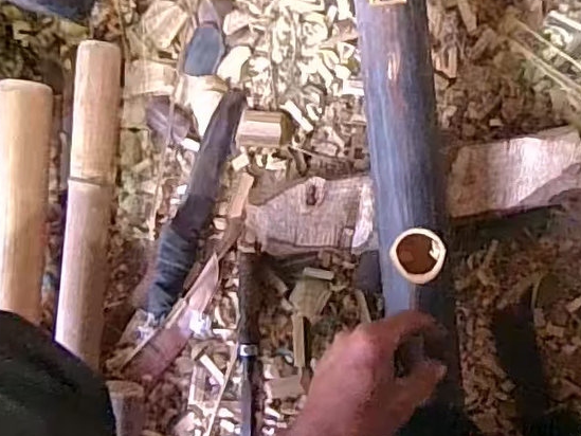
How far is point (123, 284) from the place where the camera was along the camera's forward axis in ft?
2.39

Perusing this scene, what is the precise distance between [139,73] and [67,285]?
0.25m

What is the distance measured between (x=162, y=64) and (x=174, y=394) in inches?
14.46

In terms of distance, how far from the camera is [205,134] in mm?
711

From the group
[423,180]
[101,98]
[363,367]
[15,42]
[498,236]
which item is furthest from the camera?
[15,42]

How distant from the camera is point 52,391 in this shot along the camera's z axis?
1.628 ft

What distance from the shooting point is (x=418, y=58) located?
57.2 centimetres

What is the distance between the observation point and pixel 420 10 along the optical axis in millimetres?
580

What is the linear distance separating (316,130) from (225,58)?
0.425 feet

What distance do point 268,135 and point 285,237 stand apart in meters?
0.12

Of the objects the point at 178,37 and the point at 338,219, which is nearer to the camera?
the point at 338,219

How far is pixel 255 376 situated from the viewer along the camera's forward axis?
2.223 ft

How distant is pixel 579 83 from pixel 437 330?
0.31 meters

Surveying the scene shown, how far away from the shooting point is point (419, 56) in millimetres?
572

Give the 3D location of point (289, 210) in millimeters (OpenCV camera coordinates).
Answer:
(-1, -8, 642)

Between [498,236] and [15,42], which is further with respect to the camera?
[15,42]

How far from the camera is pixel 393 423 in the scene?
46.6 cm

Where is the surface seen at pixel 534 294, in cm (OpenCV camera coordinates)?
(24.8, 7.7, 62.5)

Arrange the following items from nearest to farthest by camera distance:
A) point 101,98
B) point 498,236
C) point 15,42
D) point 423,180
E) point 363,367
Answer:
point 363,367 < point 423,180 < point 498,236 < point 101,98 < point 15,42

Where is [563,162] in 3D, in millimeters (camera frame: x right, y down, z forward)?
(251, -51, 574)

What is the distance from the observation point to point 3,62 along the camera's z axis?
0.78m

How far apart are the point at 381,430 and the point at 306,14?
443mm
